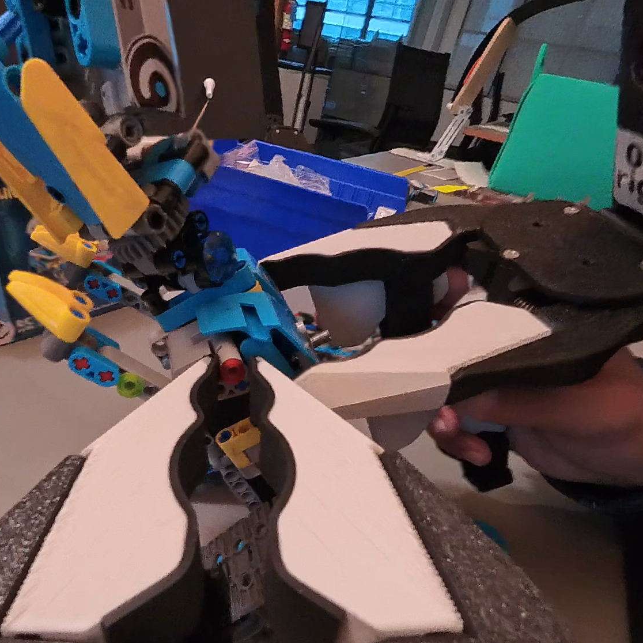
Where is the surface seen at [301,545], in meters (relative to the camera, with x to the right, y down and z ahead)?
(-0.003, 0.036, 0.070)

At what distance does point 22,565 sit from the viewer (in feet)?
0.19

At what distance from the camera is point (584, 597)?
273 millimetres

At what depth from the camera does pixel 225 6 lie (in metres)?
0.51

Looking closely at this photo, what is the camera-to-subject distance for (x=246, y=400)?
0.507 feet

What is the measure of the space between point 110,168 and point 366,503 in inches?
3.90

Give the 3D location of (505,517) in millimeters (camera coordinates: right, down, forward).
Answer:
(120, 133, 315)

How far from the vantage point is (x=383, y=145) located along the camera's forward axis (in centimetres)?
360.9

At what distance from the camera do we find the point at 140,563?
6.2 cm

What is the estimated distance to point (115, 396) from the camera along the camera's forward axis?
1.056 ft

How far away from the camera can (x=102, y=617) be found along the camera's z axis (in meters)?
0.05

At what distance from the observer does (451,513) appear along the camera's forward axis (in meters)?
0.08

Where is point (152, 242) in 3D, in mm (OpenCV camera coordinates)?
(-48, -21, 131)
